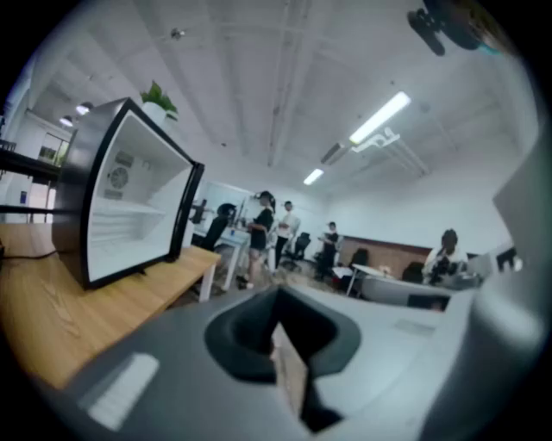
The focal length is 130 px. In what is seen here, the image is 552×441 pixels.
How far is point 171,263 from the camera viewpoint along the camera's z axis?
18.95 inches

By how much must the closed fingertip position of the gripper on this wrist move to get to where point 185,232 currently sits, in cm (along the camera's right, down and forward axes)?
(-44.5, 0.0, 43.0)

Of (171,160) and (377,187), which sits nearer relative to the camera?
(171,160)

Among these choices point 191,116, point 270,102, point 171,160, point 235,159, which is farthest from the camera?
point 235,159

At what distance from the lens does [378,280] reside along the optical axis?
3.90 inches

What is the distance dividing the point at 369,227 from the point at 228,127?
186.33 inches

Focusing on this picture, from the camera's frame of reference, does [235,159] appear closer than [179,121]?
No

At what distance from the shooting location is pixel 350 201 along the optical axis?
3912 millimetres

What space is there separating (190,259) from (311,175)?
379.0 cm

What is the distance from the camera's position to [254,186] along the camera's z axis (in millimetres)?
4753

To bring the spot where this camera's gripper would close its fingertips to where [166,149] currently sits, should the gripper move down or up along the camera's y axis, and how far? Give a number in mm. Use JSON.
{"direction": "up", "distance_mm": 301}

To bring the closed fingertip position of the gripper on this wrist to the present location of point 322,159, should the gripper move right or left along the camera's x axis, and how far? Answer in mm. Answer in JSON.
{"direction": "right", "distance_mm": 1014}

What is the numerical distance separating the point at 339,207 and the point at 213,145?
541.7 cm

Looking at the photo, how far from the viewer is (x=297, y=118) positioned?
2409 mm

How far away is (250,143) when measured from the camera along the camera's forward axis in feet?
12.699

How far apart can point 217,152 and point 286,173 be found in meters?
2.863

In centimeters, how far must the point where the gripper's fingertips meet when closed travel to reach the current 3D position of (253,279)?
179.8

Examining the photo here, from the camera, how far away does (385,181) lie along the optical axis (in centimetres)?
266.1

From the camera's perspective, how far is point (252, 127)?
3.071 m

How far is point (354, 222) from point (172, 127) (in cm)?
633.2

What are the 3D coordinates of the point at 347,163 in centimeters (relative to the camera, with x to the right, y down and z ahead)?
(178.8, -151.7, 294.9)

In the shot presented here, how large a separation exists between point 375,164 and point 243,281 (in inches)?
154.01

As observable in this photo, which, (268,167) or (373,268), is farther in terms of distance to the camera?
(268,167)

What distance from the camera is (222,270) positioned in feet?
6.727

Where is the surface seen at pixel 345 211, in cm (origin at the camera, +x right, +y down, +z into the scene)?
(225.5, -34.4, 403.4)

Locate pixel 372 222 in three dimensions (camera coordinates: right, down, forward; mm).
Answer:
(2340, 24, 2807)

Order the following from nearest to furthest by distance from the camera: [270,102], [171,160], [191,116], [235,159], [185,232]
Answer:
[171,160]
[185,232]
[270,102]
[191,116]
[235,159]
